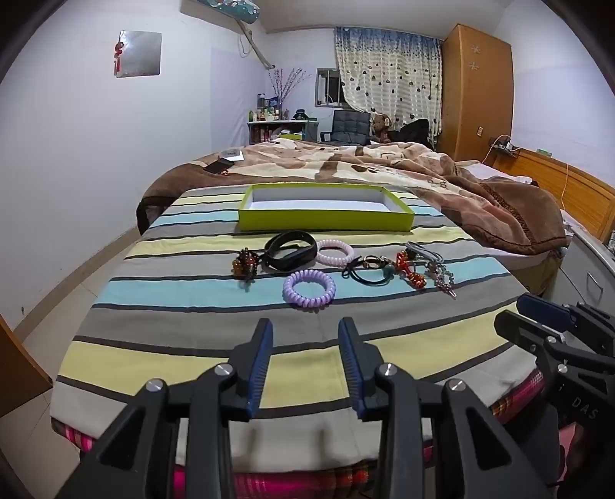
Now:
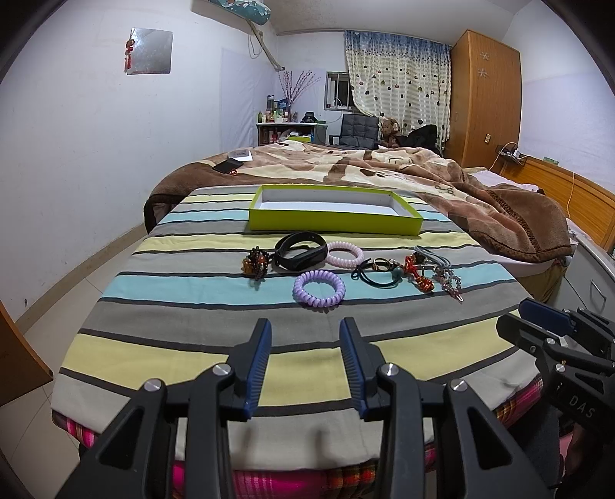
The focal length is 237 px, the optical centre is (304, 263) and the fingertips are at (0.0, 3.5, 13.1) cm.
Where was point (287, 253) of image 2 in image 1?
[276, 253]
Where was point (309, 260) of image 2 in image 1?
[299, 260]
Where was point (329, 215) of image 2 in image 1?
[320, 213]
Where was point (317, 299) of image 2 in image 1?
[307, 299]
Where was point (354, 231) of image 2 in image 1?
[345, 228]
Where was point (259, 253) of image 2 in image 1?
[248, 254]
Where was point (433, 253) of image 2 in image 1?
[425, 248]
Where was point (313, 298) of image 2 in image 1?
[303, 298]
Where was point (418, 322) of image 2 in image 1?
[410, 319]
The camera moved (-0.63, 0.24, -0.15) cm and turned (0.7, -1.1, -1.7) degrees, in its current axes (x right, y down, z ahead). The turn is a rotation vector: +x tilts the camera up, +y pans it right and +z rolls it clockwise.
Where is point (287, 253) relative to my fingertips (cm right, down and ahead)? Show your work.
In image 1: (276, 253)
Lens distortion: small
Corrected for the turn = (276, 253) rotated by (-0.7, 1.1, 1.7) degrees = (281, 255)
Parallax in x = 281 - 287 = -6 px, too small to triangulate
Depth by eye ≈ 29.8 cm
Right of the camera = (x - centre x) · depth / focal length = (287 - 304) · 29.8 / 237 = -2.1 cm
Down from the camera = (y - centre y) · depth / focal length = (253 - 263) · 29.8 / 237 = -1.3 cm
Offset = (right, down, depth) - fingertips = (-2.1, -1.3, 29.8) - (0.0, 3.5, 13.1) = (-2.1, -4.8, 16.7) cm
Between the fingers? no
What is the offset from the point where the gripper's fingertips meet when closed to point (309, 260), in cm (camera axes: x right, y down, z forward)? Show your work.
In image 1: (299, 260)
Lens distortion: small
Corrected for the turn = (299, 260) rotated by (-0.7, 1.1, 1.7) degrees = (304, 263)
Parallax in x = 304 - 309 = -5 px, too small to triangulate
Depth by eye ≈ 27.4 cm
Right of the camera = (x - centre x) · depth / focal length = (309 - 304) · 27.4 / 237 = 0.6 cm
Down from the camera = (y - centre y) · depth / focal length = (260 - 263) · 27.4 / 237 = -0.3 cm
Offset = (right, down, depth) - fingertips = (0.6, -0.3, 27.4) - (0.0, 3.5, 13.1) = (0.6, -3.8, 14.3) cm
Between the fingers? no
